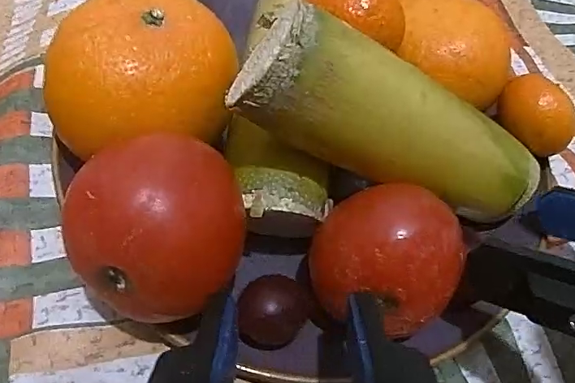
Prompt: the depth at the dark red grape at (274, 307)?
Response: around 130 millimeters

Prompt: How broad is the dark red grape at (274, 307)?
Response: around 19 millimeters

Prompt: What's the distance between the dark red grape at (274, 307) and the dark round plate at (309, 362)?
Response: around 21 millimeters

